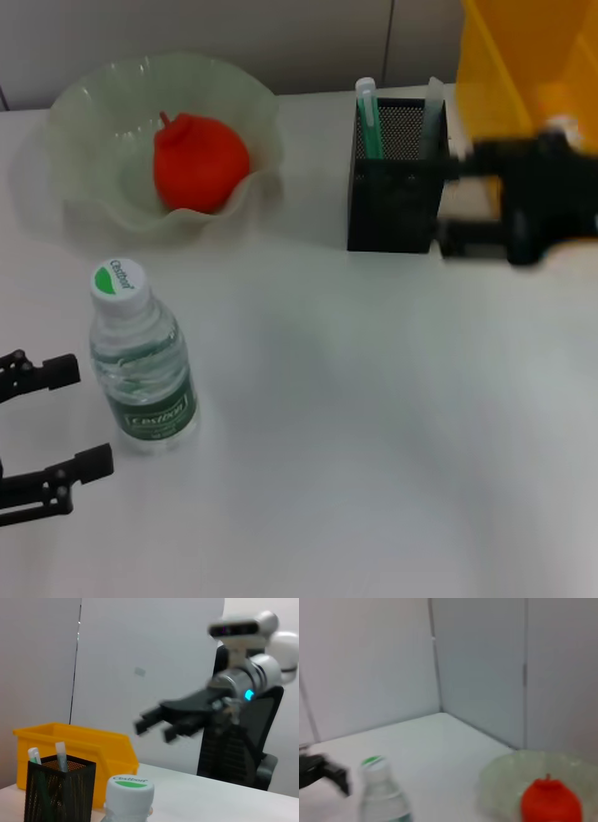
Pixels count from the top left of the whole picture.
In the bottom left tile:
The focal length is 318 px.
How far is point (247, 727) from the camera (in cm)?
172.1
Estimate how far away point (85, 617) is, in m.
0.95
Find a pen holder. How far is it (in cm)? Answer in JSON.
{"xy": [58, 808], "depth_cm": 44.0}
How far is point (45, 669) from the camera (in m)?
0.83
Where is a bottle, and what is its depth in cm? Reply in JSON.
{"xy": [126, 818], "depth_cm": 19.8}
